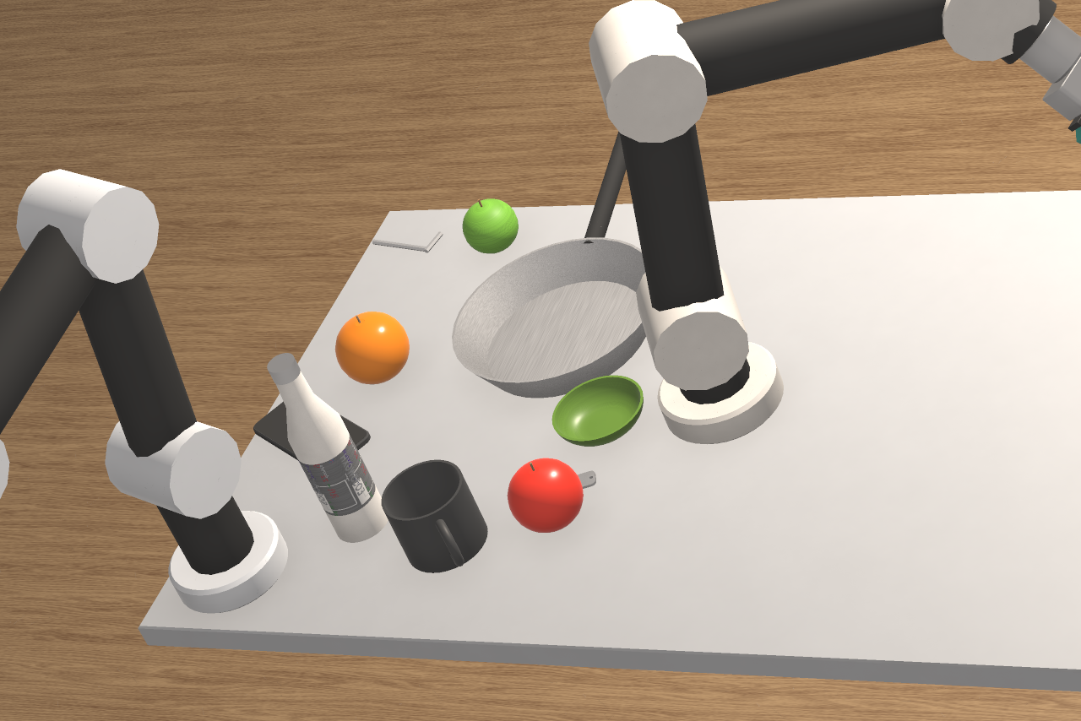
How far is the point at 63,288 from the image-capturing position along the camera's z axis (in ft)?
10.14

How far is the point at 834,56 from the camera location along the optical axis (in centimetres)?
311.6

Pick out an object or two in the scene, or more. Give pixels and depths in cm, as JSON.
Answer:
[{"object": "bottle", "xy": [328, 456], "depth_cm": 329.8}, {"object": "pan", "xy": [557, 309], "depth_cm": 355.7}]

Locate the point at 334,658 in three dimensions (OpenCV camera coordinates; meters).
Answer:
(-0.280, 0.404, 4.313)

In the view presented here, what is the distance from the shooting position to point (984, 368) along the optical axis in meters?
3.24

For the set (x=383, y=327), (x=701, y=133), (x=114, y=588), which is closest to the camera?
(x=383, y=327)

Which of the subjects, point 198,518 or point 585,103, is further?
point 585,103

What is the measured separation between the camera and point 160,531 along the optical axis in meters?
4.66

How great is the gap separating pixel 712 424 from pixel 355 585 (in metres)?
0.41

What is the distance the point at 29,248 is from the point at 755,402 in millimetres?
752

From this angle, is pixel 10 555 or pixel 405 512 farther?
pixel 10 555

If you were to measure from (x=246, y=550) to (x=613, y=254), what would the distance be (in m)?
0.54

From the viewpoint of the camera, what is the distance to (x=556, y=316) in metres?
3.55

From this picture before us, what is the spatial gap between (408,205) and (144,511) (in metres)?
0.71

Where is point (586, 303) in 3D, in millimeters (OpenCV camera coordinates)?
(51, -64, 3548)

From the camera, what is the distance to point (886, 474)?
10.394 feet

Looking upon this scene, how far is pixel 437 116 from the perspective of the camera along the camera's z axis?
5268 mm

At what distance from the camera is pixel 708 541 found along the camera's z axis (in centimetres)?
318.2
